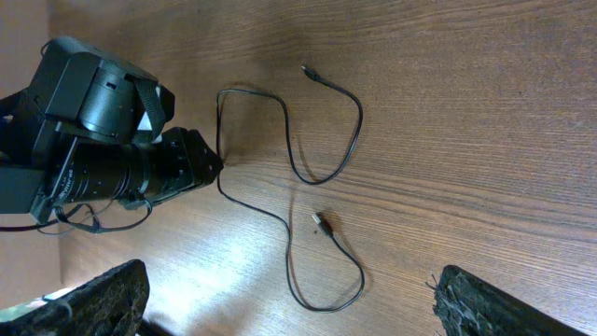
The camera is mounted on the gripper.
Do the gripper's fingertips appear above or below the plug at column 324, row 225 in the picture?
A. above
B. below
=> B.
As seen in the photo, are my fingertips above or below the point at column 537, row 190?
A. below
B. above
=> A.
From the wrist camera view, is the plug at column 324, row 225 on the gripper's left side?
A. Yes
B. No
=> B.
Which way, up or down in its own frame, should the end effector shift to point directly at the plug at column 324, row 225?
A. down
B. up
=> A.
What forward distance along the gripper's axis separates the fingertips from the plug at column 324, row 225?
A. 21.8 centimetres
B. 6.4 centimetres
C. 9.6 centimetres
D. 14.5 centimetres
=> A.
